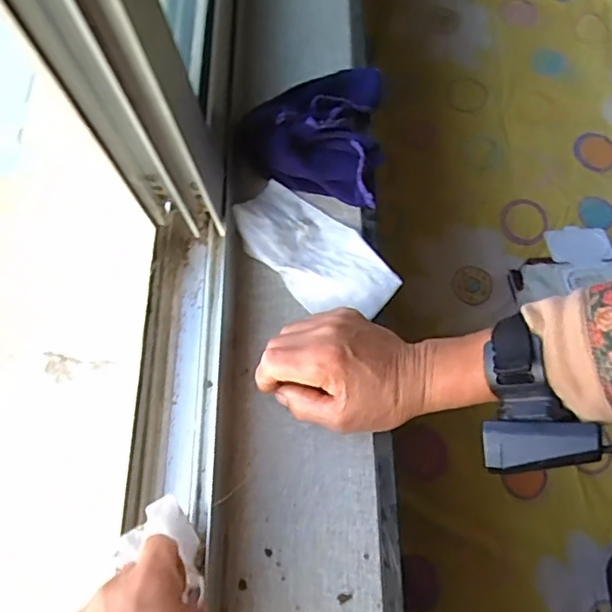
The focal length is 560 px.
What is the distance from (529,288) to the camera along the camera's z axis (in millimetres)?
786

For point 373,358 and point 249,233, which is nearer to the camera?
point 373,358

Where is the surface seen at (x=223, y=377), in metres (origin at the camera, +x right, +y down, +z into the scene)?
(-0.063, 0.055, 0.431)

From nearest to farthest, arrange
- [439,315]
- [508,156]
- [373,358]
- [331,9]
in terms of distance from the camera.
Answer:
[373,358]
[331,9]
[439,315]
[508,156]

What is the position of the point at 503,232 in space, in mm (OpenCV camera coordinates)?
(305, -113, 871)

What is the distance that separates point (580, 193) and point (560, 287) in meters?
0.24

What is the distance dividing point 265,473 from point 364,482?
0.233 ft

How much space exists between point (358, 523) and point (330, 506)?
0.02 m

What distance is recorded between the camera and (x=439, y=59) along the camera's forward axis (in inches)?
39.11

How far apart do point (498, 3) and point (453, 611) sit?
1044 mm

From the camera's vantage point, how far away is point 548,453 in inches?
13.68

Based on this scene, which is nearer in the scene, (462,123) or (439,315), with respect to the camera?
(439,315)

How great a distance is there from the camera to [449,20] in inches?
41.00

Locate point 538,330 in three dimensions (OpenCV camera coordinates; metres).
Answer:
(0.146, 0.016, 0.353)

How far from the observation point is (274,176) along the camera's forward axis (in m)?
0.49

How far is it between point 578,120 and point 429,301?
42.3cm

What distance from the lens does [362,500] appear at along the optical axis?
0.40 m

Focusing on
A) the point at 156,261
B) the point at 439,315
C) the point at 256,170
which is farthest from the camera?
the point at 439,315

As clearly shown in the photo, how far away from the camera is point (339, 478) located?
40.2 cm

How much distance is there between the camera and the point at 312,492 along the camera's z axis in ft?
1.31

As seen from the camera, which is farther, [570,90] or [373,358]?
[570,90]

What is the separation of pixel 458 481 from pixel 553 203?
46.4 cm

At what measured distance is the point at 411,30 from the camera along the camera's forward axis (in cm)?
102.4
